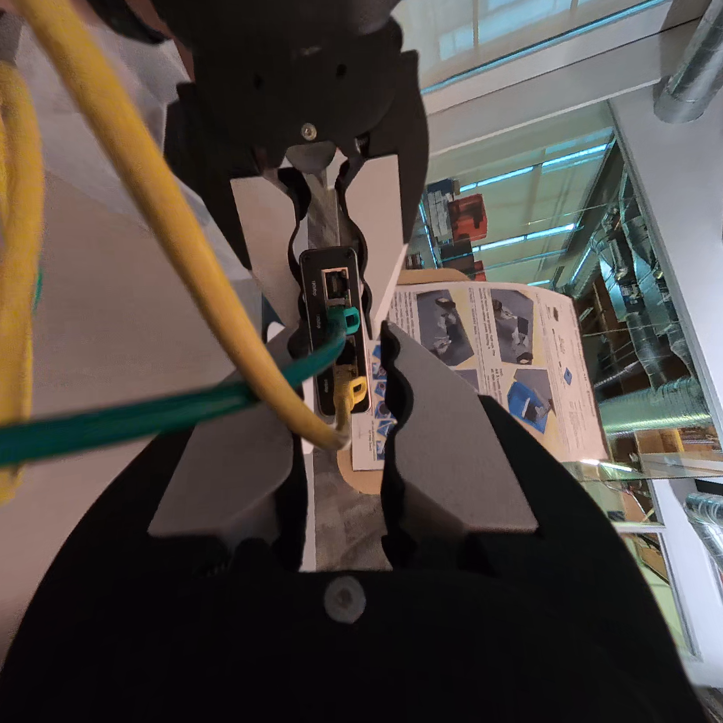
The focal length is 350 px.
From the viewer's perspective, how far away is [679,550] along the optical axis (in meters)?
3.163

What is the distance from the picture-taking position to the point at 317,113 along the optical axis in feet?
0.428

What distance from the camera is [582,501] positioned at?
0.070 meters

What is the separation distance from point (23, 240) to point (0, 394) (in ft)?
0.115

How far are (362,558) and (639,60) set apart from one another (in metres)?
4.357

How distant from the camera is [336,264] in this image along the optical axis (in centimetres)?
16.7

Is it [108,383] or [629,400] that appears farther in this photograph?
[629,400]

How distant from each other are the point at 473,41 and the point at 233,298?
3.708 m

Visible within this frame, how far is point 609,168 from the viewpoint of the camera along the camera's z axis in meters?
4.005

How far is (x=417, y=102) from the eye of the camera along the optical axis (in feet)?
0.450

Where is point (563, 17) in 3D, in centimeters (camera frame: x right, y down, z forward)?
(148.7, -254.3, 260.7)

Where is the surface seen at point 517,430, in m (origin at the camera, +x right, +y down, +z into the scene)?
(0.037, 0.016, 0.086)

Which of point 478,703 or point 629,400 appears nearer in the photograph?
point 478,703

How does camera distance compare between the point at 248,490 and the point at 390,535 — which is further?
the point at 390,535

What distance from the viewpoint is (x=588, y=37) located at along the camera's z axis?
8.767ft

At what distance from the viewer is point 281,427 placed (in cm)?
8.5

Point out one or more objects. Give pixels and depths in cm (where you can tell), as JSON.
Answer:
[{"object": "instruction sheet", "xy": [516, 370], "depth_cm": 54.6}, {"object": "green cord", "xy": [120, 420]}, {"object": "yellow cord", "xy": [147, 188]}]

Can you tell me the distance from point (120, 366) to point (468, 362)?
0.444 metres
